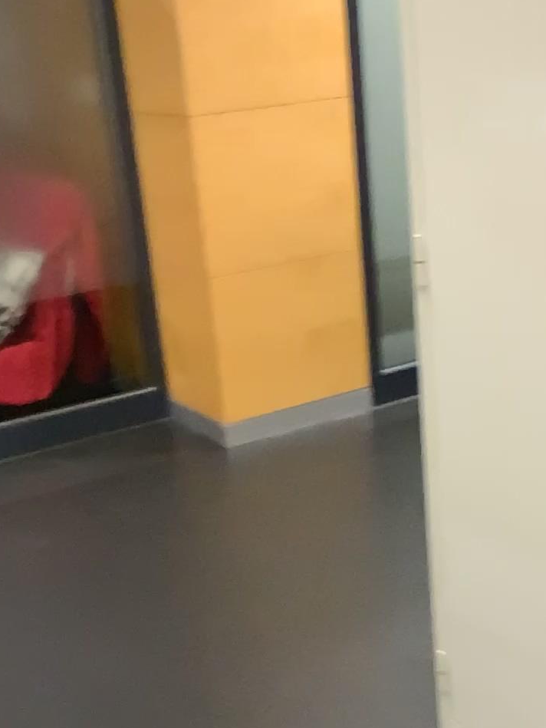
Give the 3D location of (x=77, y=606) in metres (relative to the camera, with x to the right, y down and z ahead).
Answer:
(-0.49, 0.61, 3.08)

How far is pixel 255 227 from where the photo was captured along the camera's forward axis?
4.05 meters

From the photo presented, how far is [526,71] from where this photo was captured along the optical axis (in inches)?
69.7

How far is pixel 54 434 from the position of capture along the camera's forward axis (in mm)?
4270

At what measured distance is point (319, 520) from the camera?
11.4 feet

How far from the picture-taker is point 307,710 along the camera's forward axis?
8.25 ft

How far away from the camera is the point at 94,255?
172 inches

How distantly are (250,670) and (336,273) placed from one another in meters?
1.91

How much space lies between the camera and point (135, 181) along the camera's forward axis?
14.1ft

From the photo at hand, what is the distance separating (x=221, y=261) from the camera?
13.1 ft

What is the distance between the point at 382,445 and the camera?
404 cm

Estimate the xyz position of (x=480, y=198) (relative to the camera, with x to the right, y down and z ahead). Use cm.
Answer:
(32, -26, 192)

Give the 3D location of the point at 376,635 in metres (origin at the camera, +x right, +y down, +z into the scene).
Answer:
(0.24, 0.63, 2.81)
